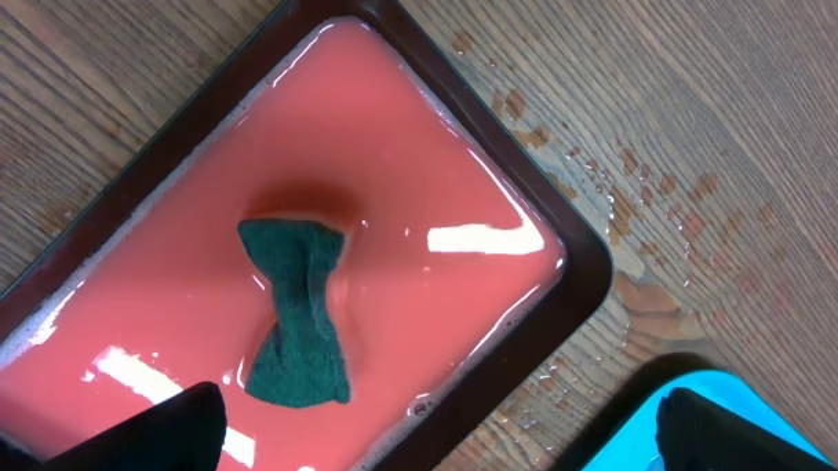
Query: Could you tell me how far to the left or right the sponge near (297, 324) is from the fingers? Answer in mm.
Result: Left: 64 mm.
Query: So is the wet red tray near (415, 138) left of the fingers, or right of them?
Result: Left.
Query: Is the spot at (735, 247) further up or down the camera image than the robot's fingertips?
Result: Up.
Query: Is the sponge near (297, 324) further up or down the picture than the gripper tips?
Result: Up.
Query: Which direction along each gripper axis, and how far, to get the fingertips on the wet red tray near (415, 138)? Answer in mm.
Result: Left: 13 mm, up: 25 mm and forward: 146 mm.
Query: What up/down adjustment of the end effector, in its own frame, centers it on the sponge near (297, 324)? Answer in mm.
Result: Down: 46 mm.
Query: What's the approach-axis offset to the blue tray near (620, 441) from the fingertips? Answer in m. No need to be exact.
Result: 0.13 m.
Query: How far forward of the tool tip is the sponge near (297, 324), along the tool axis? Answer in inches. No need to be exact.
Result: 4 in.
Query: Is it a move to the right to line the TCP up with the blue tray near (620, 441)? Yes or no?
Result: Yes.
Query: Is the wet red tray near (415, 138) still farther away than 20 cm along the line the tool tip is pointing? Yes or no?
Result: No.
